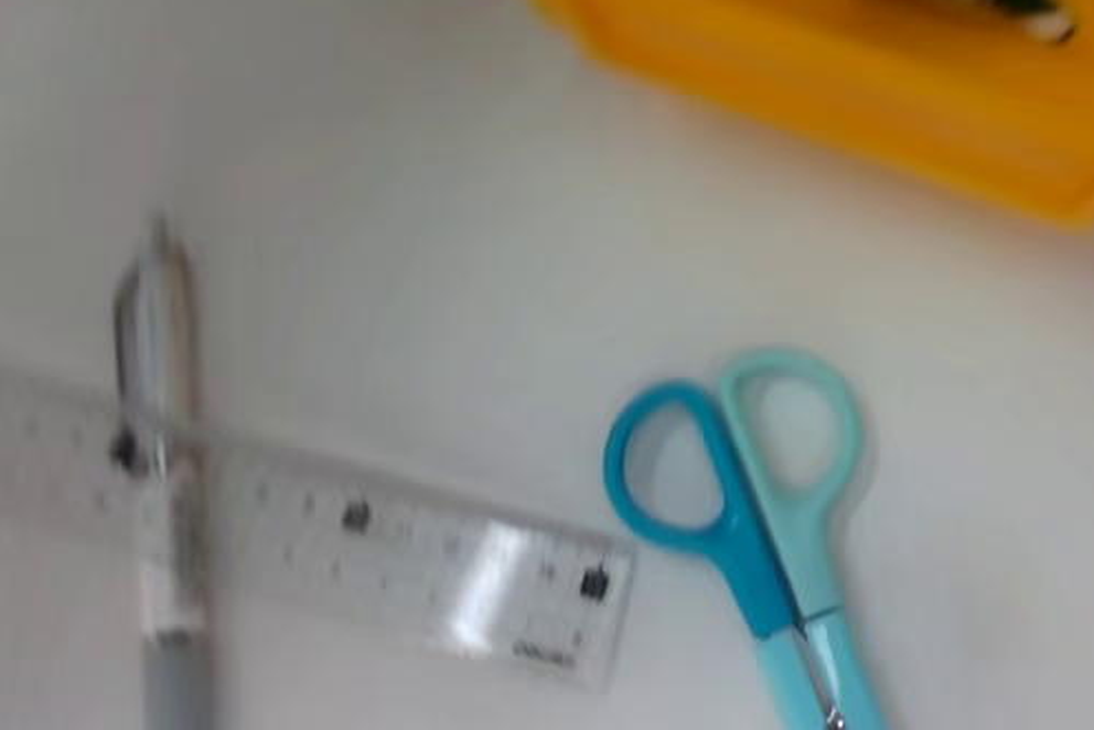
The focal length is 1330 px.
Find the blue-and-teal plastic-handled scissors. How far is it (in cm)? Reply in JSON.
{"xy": [770, 543], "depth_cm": 26.2}
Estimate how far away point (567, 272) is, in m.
0.291
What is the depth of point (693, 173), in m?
0.297
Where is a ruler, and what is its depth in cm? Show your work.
Position in the image: (466, 576)
Edges: (282, 599), (322, 457)
Size in the image = √((322 - 282)² + (599 - 457)²) = 148 px
True size ≈ 2.9 cm
Distance = focal length × true size / size in the image = 1330 × 2.9 / 148 = 26.1 cm
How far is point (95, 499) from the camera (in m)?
0.278
